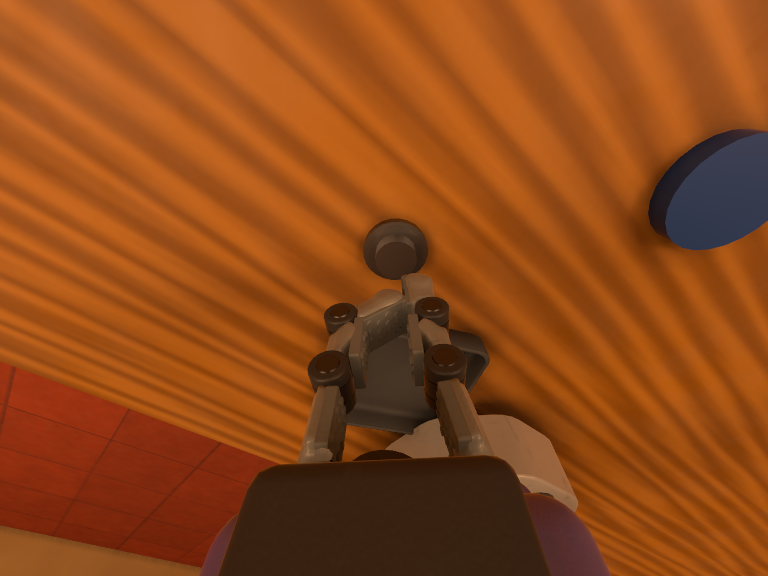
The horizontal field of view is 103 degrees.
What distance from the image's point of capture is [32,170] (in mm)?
151

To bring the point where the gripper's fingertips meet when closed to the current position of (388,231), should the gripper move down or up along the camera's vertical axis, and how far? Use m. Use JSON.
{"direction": "up", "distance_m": 0.039}

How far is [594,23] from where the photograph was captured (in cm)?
12.0

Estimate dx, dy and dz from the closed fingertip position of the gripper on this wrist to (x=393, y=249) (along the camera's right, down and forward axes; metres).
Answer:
(0.001, -0.029, 0.030)

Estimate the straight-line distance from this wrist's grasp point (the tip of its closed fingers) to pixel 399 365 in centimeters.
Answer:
10.6

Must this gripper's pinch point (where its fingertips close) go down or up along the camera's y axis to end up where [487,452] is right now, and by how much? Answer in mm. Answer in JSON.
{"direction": "down", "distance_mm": 30}

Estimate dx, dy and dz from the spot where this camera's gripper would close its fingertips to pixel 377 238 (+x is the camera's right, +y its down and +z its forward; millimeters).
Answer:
(-7, -36, 36)

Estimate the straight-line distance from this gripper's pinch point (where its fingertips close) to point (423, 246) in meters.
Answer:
0.053

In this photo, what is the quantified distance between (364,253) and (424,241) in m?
0.034

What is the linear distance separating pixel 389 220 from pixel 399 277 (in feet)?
0.102

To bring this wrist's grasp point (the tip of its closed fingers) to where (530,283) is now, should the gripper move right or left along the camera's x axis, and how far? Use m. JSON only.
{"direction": "right", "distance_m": 0.086}

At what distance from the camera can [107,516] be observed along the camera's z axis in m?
2.251

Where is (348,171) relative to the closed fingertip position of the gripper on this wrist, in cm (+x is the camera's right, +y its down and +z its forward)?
(-2.1, -6.6, 2.1)

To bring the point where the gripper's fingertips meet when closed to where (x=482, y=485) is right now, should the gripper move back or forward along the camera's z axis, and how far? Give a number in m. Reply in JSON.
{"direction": "back", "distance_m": 0.097}

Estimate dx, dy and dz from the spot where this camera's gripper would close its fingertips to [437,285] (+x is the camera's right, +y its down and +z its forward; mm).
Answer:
(29, -11, 59)

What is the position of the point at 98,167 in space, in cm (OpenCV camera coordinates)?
(-14.0, -5.9, 15.0)

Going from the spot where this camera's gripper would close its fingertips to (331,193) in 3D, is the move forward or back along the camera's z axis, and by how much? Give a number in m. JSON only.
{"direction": "forward", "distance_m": 0.027}

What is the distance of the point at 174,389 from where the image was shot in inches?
9.60

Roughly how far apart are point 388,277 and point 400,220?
0.114 ft

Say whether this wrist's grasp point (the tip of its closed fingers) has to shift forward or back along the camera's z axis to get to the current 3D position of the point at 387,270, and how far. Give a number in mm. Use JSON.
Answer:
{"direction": "forward", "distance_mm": 37}
